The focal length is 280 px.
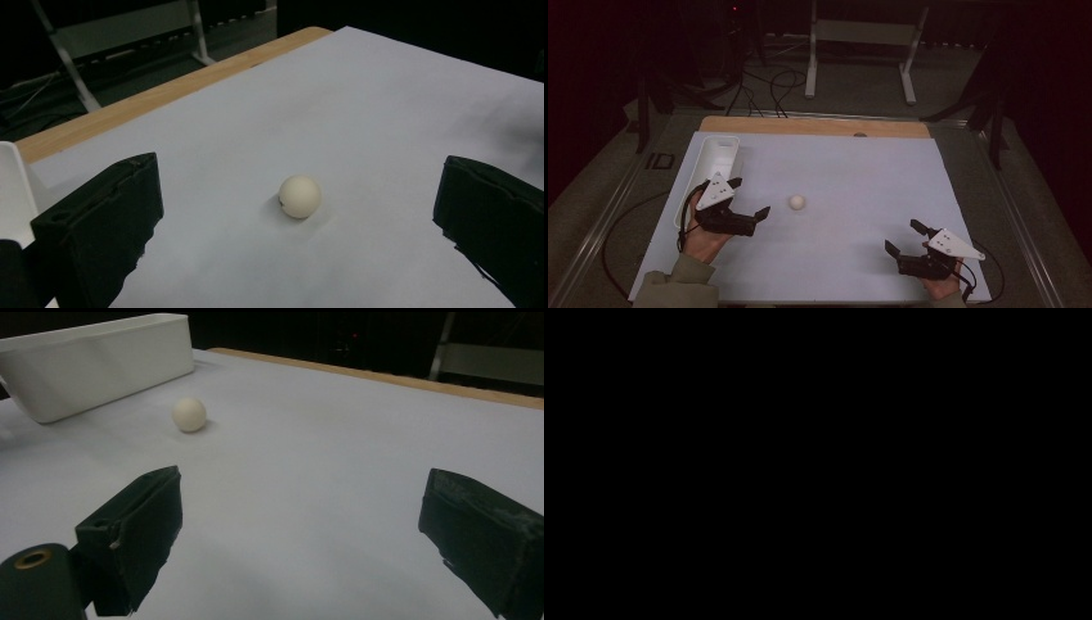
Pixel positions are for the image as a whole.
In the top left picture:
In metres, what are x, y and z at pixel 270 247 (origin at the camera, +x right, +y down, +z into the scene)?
(-0.002, 0.082, 0.247)

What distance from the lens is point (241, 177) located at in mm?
308

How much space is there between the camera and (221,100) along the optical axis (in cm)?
41.8

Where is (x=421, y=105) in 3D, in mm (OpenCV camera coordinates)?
(217, -70, 403)

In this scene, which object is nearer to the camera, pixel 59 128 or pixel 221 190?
pixel 221 190

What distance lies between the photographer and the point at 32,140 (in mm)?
385

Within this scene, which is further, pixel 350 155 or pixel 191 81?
pixel 191 81

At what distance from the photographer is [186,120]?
1.265 ft

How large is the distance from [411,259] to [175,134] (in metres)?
0.300

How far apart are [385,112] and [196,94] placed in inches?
11.10

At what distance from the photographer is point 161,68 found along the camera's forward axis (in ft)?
6.142

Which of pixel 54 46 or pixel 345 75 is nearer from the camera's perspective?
pixel 345 75

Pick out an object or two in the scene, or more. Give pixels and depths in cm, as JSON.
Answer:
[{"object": "ball", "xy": [299, 196], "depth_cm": 24.7}]

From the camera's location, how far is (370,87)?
441 mm

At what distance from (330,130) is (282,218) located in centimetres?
15.0

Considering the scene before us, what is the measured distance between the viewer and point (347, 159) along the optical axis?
0.326 metres

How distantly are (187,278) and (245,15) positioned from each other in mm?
2541

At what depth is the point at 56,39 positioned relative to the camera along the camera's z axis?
128.8 centimetres
